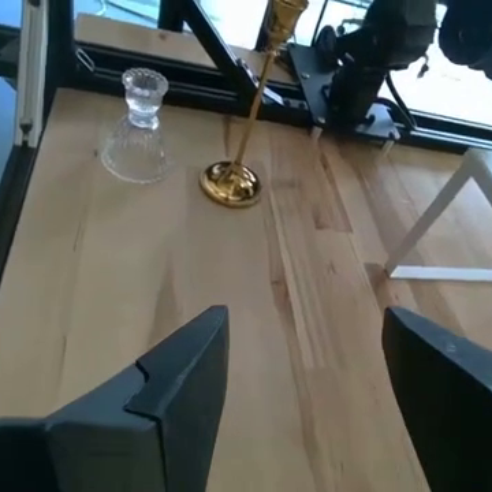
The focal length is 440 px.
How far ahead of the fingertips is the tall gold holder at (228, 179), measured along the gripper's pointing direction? 35.4 cm
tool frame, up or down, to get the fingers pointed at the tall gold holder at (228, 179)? down
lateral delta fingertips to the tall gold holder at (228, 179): left: 5.5 cm
